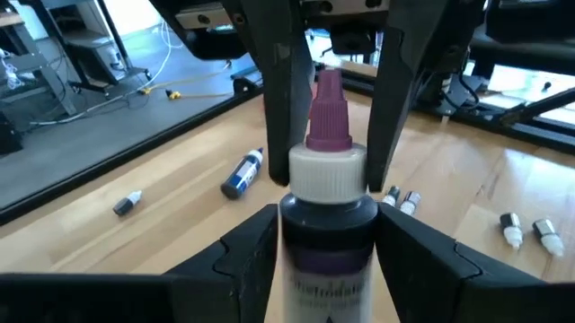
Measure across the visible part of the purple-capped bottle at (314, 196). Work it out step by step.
True span ≈ 2.8 cm
Edges: (286, 196), (367, 196)
Span in pixels = 367 − 286 = 81 px
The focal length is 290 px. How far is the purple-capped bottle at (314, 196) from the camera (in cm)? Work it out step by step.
Depth = focal length × true span / span in pixels = 290 × 2.8 / 81 = 10.0 cm
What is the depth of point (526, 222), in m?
0.382
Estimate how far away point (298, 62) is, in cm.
11.8
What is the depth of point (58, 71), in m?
2.922
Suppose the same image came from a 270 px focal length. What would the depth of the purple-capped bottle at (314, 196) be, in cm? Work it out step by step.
Depth = focal length × true span / span in pixels = 270 × 2.8 / 81 = 9.3 cm
